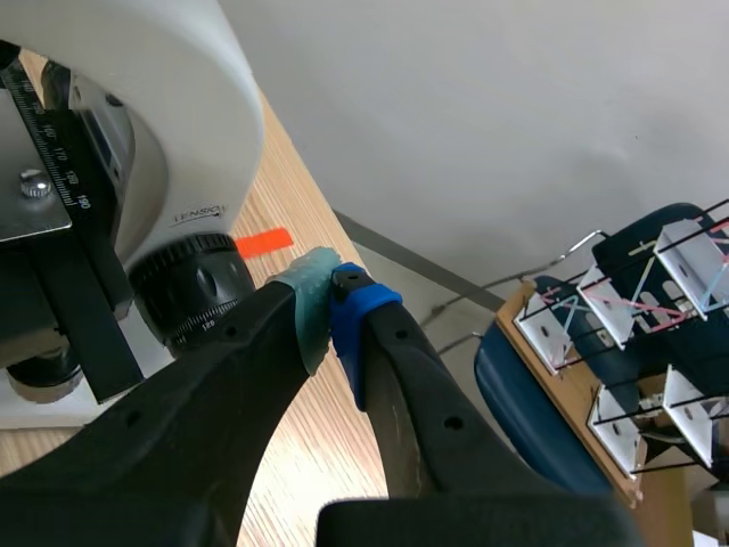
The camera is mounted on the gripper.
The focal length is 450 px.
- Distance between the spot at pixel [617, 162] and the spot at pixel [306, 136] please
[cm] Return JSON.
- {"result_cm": 77.5}
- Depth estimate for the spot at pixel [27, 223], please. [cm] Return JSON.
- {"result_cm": 13.7}
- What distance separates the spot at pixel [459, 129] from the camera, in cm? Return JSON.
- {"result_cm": 105.2}
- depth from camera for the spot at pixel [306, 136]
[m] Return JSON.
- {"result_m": 1.090}
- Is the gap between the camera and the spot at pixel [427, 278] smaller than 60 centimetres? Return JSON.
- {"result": false}
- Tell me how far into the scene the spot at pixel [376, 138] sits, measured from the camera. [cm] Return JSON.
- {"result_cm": 108.8}
